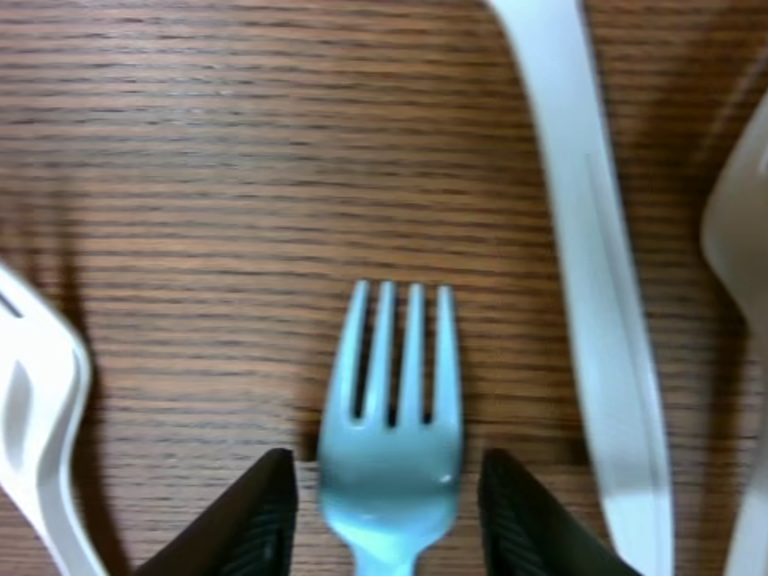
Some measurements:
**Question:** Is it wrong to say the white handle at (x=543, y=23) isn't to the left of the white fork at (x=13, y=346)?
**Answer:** No

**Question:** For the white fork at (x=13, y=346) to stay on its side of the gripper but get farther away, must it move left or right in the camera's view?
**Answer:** Left

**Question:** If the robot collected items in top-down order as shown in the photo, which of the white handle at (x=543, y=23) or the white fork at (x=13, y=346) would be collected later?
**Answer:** The white fork

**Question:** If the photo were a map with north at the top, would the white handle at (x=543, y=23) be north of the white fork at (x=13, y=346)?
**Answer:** Yes

